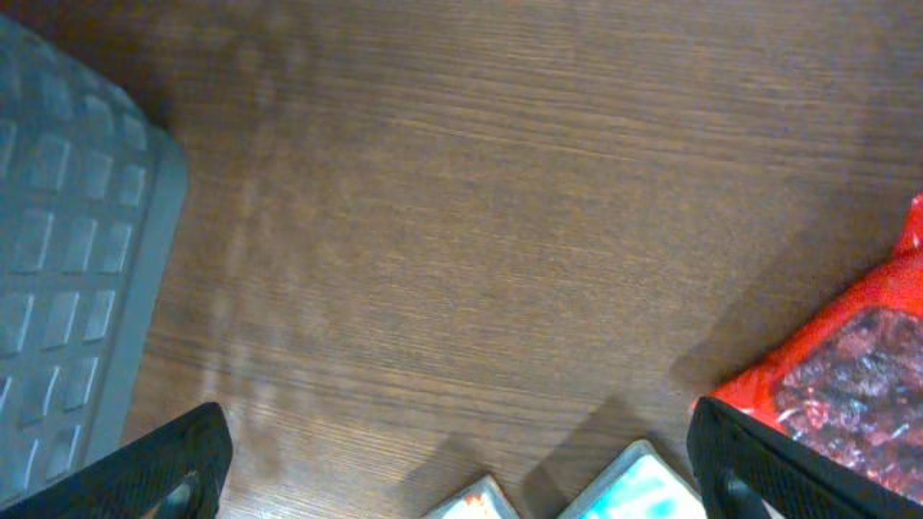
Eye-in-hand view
Q1. Where's the bag seen at [858, 382] relative to the claw, left or right?
A1. Right

Q2. Determine the axial distance between the fingertips and the bag seen at [858, 382]. (in cm)
A2. 9.0 centimeters

